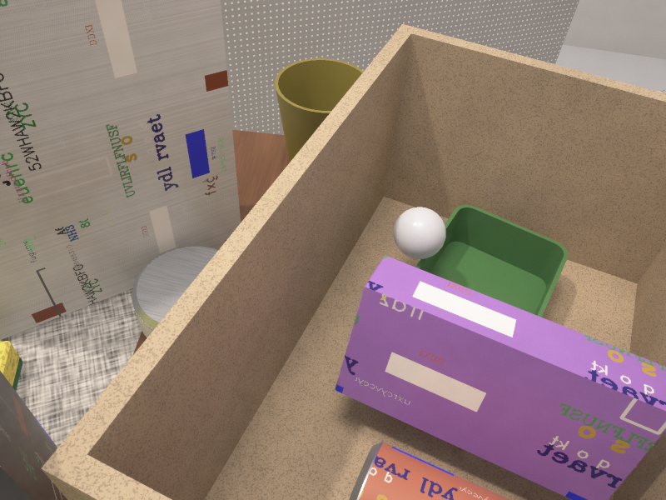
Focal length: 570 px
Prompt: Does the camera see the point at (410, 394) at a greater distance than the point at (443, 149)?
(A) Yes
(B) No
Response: B

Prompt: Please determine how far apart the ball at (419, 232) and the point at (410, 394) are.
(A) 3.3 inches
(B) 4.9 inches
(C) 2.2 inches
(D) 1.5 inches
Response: B

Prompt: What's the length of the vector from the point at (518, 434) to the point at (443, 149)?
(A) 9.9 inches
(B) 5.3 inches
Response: A

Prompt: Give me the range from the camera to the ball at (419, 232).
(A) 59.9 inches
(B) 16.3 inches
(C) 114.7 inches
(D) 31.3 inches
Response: B

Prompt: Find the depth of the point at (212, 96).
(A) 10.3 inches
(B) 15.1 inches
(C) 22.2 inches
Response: B

